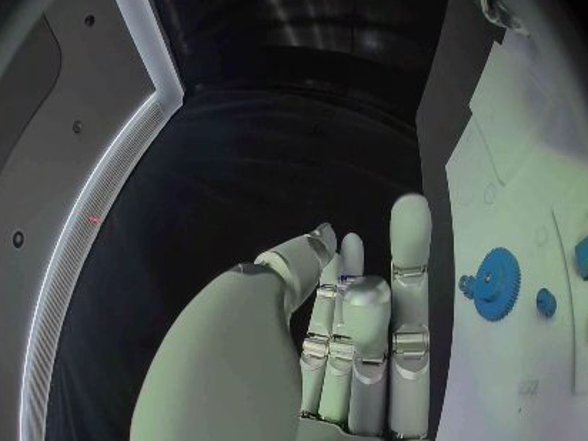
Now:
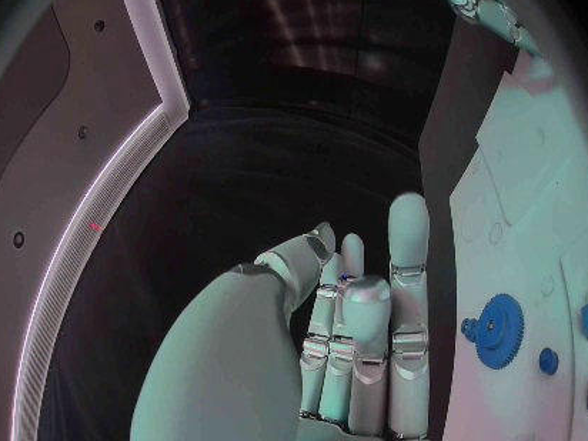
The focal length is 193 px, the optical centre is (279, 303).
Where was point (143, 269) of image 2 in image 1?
[144, 256]
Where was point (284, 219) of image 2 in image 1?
[283, 197]
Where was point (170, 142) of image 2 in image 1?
[165, 130]
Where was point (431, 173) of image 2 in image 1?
[428, 146]
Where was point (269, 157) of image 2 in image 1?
[266, 138]
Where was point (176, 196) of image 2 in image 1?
[174, 182]
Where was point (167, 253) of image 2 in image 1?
[168, 239]
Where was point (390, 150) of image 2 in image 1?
[387, 127]
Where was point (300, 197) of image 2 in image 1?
[298, 176]
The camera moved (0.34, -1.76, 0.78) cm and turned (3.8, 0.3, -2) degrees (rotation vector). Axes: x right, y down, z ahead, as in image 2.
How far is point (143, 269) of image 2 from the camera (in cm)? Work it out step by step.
Same point in image 1: (144, 256)
Lens distortion: too large to triangulate
Depth ≈ 77.4 cm
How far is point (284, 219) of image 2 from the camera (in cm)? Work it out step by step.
Same point in image 1: (283, 197)
Lens distortion: too large to triangulate
Depth ≈ 67.6 cm
